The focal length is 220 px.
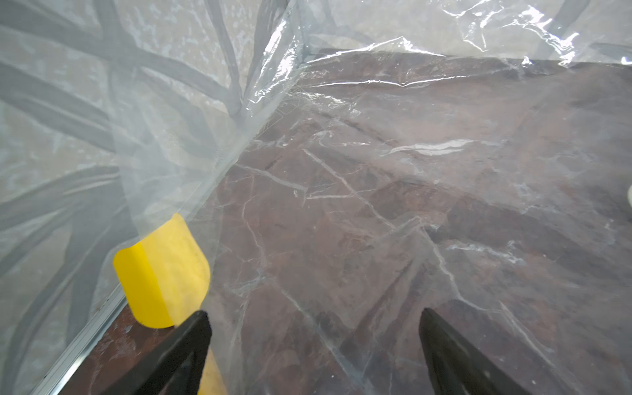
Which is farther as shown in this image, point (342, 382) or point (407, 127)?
point (407, 127)

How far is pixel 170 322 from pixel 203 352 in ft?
0.373

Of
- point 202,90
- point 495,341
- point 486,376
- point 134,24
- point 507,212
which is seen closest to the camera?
point 486,376

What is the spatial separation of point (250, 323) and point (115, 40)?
27.7cm

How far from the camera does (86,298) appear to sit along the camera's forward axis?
241 millimetres

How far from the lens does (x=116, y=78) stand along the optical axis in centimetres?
22.1

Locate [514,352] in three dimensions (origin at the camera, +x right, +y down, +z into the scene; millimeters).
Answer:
(129, 95, 142)

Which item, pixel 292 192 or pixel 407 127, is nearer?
pixel 292 192

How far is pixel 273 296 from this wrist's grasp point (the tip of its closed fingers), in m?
0.101

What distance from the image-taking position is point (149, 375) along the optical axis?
0.208ft

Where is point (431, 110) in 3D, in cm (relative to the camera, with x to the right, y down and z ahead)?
(14.5, -10.0, 27.6)

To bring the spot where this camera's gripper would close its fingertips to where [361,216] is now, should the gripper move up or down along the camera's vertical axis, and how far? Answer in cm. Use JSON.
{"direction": "up", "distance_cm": 3.1}

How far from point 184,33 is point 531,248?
405 millimetres

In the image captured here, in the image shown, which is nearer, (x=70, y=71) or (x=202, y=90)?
(x=70, y=71)

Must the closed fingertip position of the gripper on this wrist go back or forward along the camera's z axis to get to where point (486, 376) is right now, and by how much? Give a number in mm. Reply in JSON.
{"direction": "back", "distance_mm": 35}

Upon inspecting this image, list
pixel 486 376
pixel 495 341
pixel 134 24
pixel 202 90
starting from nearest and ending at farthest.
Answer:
1. pixel 486 376
2. pixel 495 341
3. pixel 134 24
4. pixel 202 90

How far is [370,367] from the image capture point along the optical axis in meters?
0.150

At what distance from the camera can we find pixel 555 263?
16.5 centimetres

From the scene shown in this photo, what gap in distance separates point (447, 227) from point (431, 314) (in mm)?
128

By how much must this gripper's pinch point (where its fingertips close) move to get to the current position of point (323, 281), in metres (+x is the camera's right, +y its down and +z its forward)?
(0.007, 0.017, 0.090)

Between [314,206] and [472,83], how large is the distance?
0.261 meters

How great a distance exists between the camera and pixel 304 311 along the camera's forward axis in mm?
175

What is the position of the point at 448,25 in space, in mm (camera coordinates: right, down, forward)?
(203, -241, 335)

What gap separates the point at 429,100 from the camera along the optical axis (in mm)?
285

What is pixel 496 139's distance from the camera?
0.771 ft

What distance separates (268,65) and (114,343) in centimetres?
40.1

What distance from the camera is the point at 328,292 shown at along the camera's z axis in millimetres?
180
